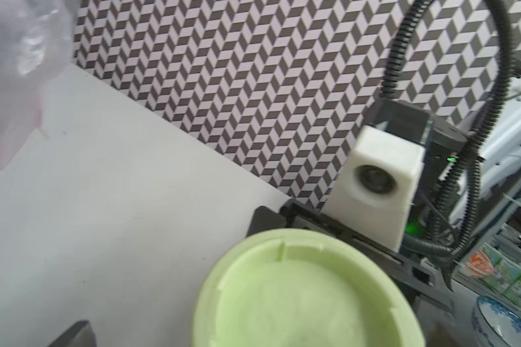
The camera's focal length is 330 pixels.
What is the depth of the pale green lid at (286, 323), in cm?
10.7
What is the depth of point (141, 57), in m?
0.77
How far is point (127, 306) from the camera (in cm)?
35.1
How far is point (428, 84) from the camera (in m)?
0.65
